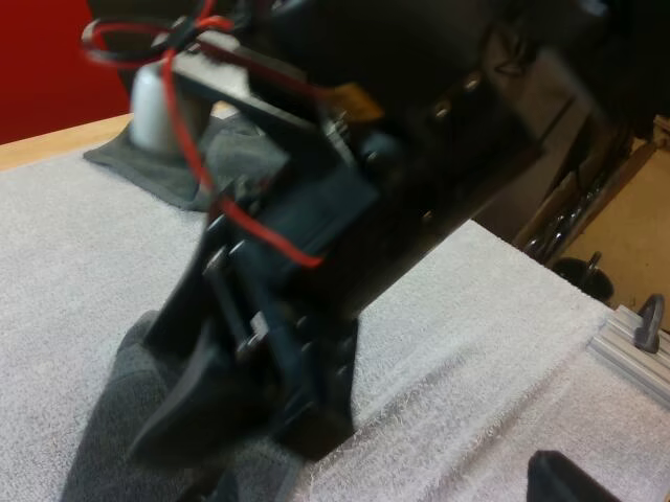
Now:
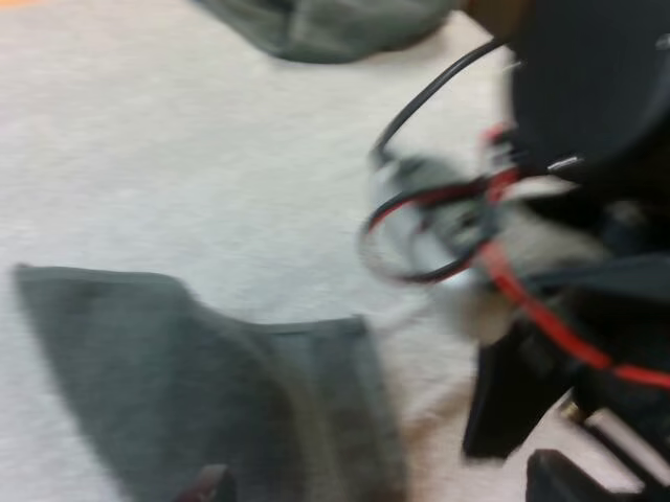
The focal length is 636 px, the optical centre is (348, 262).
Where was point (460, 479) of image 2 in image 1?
out of view
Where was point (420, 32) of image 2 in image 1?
hidden
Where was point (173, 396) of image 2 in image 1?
out of view
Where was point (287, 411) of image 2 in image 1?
out of view
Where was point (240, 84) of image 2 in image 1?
[153, 239]
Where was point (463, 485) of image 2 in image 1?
out of view
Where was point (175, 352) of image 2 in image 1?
out of view
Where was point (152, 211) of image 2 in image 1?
[70, 381]
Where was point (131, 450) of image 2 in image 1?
out of view
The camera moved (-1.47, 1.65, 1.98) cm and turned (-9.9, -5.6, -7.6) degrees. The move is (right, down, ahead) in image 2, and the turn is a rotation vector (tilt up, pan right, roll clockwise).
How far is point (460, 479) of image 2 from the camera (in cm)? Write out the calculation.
Same point in image 1: out of view, so can't triangulate
Depth by eye: about 38.5 cm
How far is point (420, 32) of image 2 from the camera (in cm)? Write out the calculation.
Same point in image 1: hidden, so can't triangulate
Depth by eye: about 64.6 cm
